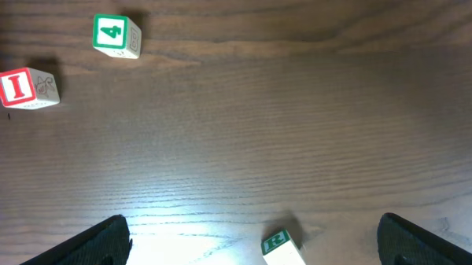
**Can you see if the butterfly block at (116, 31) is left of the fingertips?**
Yes

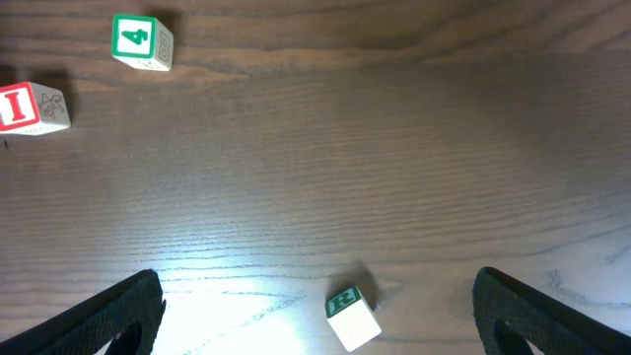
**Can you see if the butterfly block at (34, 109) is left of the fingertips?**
Yes

